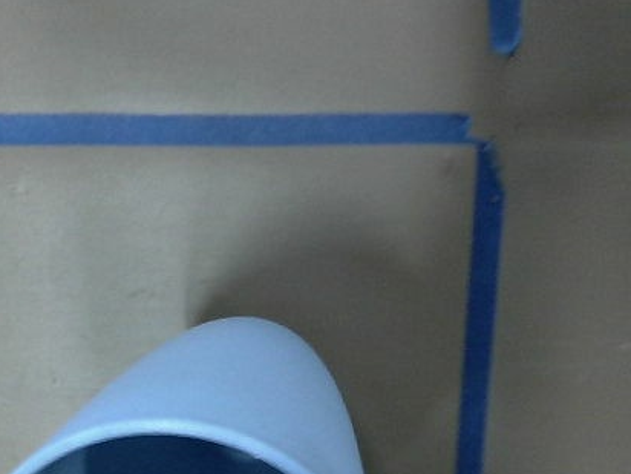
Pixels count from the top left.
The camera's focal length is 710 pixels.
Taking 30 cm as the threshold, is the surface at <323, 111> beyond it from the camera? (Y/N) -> N
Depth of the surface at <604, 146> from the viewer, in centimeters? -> 23.3 cm
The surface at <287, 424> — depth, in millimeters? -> 149 mm
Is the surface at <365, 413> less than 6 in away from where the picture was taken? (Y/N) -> N
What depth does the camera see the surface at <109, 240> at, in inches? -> 9.5 in
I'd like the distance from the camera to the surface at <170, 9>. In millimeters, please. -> 227 mm
